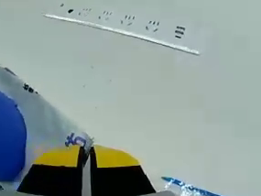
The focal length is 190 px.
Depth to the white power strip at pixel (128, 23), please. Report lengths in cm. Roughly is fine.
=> The white power strip at pixel (128, 23) has a depth from the camera of 29 centimeters.
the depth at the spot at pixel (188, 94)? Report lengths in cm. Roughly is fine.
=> Relative to the camera, the spot at pixel (188, 94) sits at a depth of 22 centimeters.
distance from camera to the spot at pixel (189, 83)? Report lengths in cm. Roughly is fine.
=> The range from the camera to the spot at pixel (189, 83) is 23 centimeters.
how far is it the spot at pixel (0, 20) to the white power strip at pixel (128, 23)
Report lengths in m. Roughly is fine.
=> The distance separating the spot at pixel (0, 20) and the white power strip at pixel (128, 23) is roughly 0.29 meters.
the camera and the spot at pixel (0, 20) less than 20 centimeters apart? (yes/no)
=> No.
